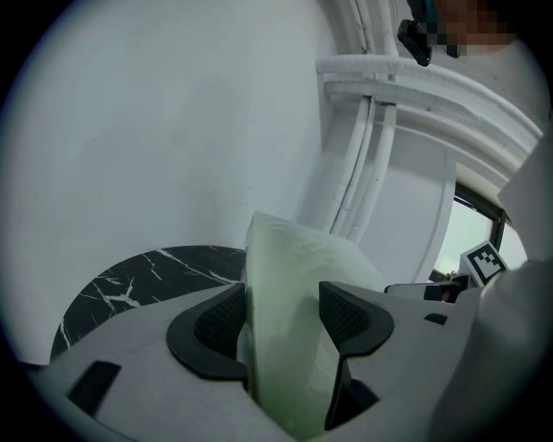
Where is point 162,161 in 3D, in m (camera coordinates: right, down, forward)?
(-0.327, -0.167, 0.279)

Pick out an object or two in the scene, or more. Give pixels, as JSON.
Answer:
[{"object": "marble", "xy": [147, 271]}, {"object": "sheet", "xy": [290, 284]}]

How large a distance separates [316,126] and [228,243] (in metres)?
0.98

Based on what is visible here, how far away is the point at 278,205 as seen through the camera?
2.621 ft

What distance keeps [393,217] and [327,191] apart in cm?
52.3

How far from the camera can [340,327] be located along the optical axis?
0.201ft

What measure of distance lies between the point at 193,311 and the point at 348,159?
3.060ft

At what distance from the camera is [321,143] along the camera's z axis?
0.97 meters

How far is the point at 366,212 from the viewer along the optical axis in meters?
0.66

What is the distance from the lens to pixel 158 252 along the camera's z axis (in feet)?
1.05

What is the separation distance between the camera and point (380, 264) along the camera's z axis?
0.76m

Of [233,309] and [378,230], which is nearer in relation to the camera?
[233,309]

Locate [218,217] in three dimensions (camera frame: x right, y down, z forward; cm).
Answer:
(-24.2, -1.5, 49.7)

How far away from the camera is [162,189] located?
0.998 ft

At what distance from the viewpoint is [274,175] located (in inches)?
26.45

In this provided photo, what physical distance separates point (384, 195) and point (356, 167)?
32.6cm

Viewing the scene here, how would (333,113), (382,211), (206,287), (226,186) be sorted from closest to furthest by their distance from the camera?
(206,287)
(226,186)
(382,211)
(333,113)

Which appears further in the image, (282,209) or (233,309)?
(282,209)
